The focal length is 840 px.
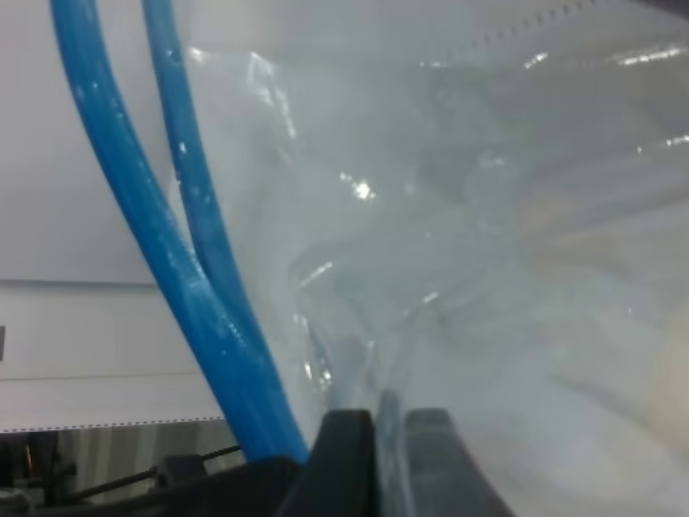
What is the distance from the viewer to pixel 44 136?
87.3 centimetres

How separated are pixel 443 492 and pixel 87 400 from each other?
1.56 metres

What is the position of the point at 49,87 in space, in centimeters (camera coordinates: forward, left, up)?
(83.6, 28.9, 16.8)

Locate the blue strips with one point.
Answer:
(120, 153)

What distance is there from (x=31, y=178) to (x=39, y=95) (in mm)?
105

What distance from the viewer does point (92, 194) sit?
94.7 centimetres

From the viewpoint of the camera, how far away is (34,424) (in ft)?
5.06

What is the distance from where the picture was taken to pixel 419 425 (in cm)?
11.0

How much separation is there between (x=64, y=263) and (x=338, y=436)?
0.97 m

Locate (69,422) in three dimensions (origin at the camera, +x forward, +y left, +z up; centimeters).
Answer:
(156.9, 50.7, -30.2)

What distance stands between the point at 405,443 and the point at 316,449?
0.036ft

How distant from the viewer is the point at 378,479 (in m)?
0.10

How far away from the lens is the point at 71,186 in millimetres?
929

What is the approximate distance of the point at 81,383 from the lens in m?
1.54

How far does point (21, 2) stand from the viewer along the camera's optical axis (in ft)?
2.52
